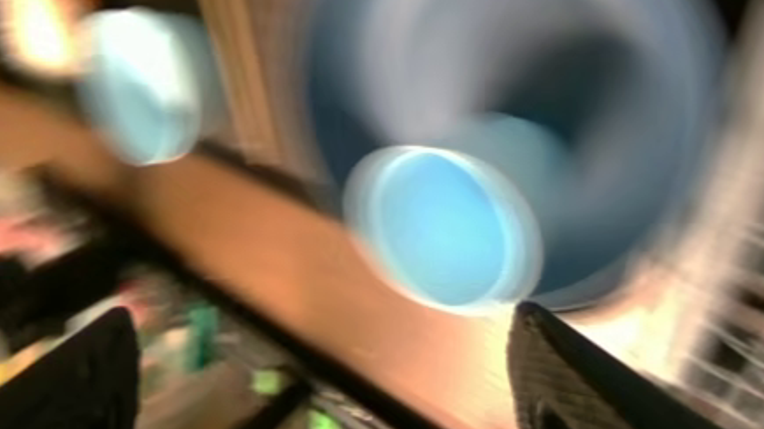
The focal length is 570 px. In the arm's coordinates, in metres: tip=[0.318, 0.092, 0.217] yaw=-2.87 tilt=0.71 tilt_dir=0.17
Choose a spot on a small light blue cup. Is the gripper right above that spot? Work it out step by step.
Small light blue cup: pixel (450, 201)
Going straight down, the gripper lands at: (635, 90)
Gap right in the picture ≈ -0.056 m
Gap up in the picture ≈ -0.051 m
Picture right, in the arm's axes = (cos(yaw), sin(yaw)) = (cos(-2.87), sin(-2.87)) = (-0.963, -0.268)
Picture up, in the arm's axes = (-sin(yaw), cos(yaw)) = (0.268, -0.963)
Move = gap right × picture right + gap up × picture up = -0.056 × (-0.963, -0.268) + (-0.051) × (0.268, -0.963) = (0.040, 0.064) m
Goal = tip + move = (0.318, 0.092) + (0.040, 0.064) = (0.358, 0.156) m
Distance to move = √(0.040² + 0.064²) = 0.075 m
Lined up (within 0.02 m)? 0.075 ≥ 0.02, so no
